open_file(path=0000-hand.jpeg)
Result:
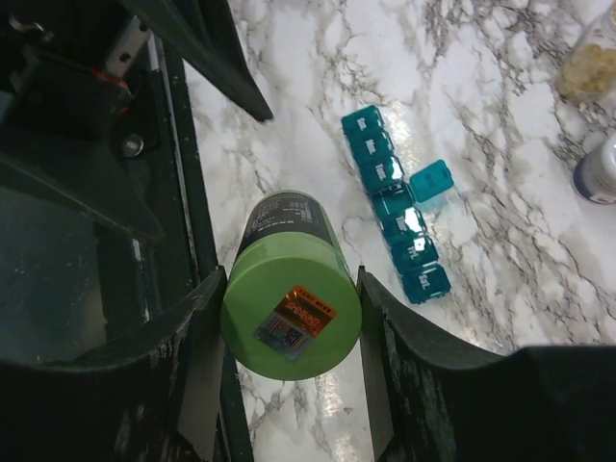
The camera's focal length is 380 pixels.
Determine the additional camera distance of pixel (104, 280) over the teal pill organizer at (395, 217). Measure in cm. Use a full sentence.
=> Along the viewing axis, pixel (104, 280) lies beyond the teal pill organizer at (395, 217) by 10.0 cm.
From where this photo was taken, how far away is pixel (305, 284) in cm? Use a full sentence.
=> From the viewpoint of this photo, pixel (305, 284) is 12.5 cm away.
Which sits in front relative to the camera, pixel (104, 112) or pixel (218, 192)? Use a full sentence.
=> Comparing pixel (104, 112) and pixel (218, 192), the smaller distance from the camera belongs to pixel (104, 112).
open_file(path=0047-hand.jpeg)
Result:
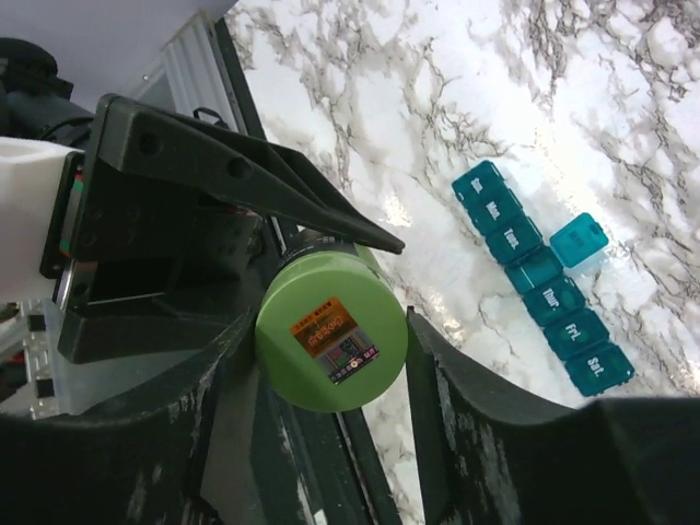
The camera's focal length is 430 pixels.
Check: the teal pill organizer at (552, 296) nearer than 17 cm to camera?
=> nope
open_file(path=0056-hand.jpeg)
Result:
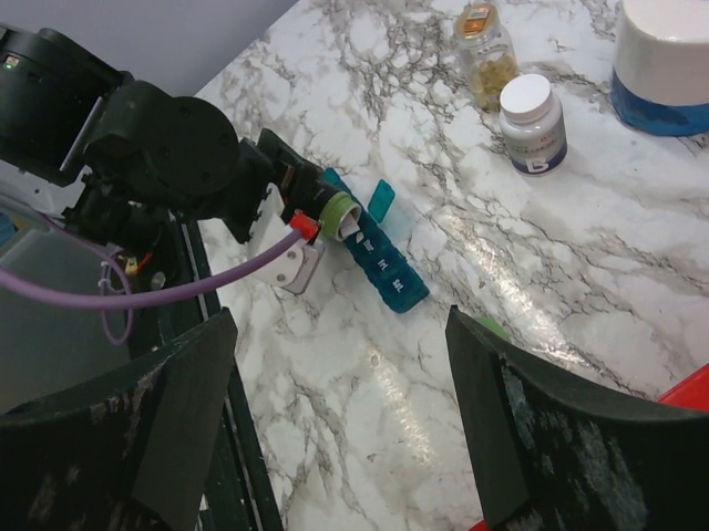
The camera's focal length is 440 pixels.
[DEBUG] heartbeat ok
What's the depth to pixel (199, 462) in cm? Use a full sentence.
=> Pixel (199, 462) appears at a camera distance of 11.4 cm.
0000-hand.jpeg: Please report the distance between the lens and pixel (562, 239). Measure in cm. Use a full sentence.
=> The distance from the camera to pixel (562, 239) comes out to 34.4 cm.
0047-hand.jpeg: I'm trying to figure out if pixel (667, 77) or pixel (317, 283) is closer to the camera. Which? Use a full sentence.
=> Between pixel (667, 77) and pixel (317, 283), the lens is nearest to pixel (317, 283).
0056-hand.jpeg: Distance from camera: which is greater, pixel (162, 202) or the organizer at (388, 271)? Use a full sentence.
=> Of pixel (162, 202) and the organizer at (388, 271), the one with the larger depth is the organizer at (388, 271).
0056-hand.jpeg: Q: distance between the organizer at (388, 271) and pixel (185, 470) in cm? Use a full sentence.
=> The distance of the organizer at (388, 271) from pixel (185, 470) is about 32.3 cm.
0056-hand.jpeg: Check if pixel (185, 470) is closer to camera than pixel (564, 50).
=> yep
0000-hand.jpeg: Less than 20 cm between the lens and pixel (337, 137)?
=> nope
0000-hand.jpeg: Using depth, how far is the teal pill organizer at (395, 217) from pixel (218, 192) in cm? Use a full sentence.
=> The actual distance between the teal pill organizer at (395, 217) and pixel (218, 192) is close to 20.8 cm.
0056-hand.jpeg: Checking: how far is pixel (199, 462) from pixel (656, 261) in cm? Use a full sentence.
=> Going straight from pixel (199, 462) to pixel (656, 261) covers 35.6 cm.
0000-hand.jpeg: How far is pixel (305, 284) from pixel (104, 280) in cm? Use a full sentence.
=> The actual distance between pixel (305, 284) and pixel (104, 280) is close to 42.2 cm.
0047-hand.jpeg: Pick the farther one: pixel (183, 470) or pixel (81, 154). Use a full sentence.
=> Ranking pixel (183, 470) and pixel (81, 154) by depth, the farther comes out as pixel (81, 154).
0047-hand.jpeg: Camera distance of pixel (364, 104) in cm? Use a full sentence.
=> By my estimate, pixel (364, 104) is 46.0 cm from the camera.
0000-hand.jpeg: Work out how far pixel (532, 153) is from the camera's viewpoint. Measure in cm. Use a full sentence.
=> The depth of pixel (532, 153) is 36.1 cm.
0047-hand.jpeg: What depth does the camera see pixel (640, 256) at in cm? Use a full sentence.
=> The range from the camera to pixel (640, 256) is 32.2 cm.
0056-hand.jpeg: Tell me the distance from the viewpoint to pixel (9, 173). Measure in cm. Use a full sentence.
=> Pixel (9, 173) appears at a camera distance of 46.4 cm.
